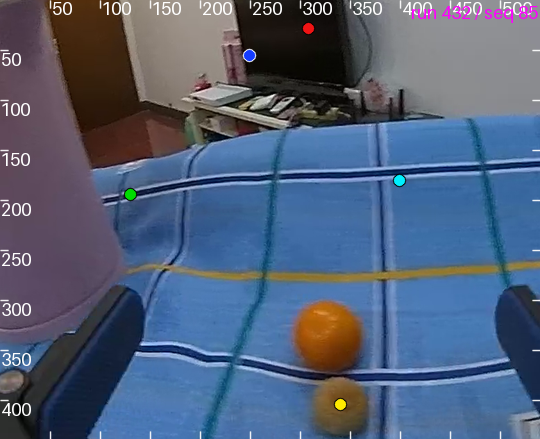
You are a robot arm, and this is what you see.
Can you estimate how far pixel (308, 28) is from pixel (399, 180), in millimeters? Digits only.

1615

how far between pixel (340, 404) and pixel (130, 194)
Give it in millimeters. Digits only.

278

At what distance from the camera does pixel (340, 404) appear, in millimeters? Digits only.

170

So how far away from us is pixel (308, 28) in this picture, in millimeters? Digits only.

1701

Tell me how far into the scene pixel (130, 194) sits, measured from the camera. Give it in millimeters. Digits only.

376

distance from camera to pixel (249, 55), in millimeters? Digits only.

2124

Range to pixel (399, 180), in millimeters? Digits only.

296

